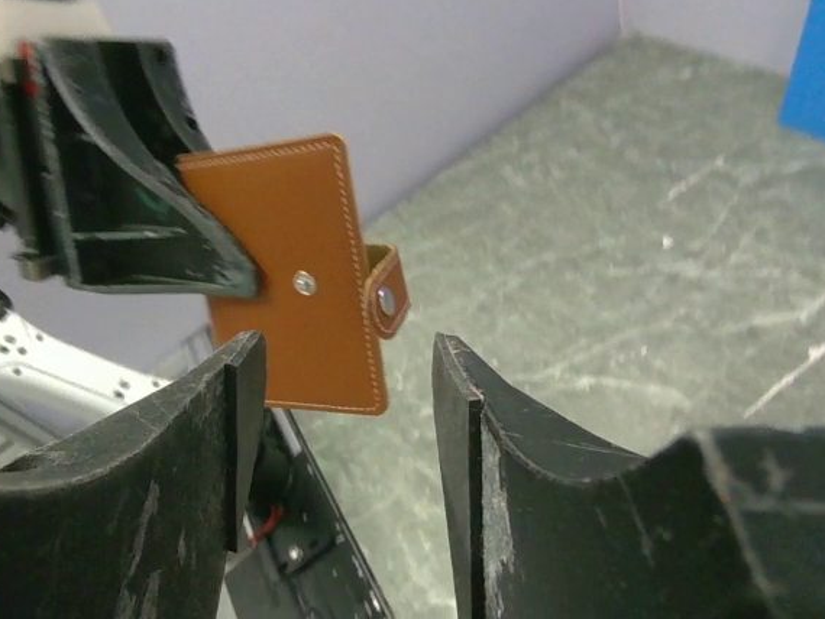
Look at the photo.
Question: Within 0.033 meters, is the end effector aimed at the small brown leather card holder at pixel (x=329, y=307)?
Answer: no

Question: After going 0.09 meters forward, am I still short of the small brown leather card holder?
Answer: no

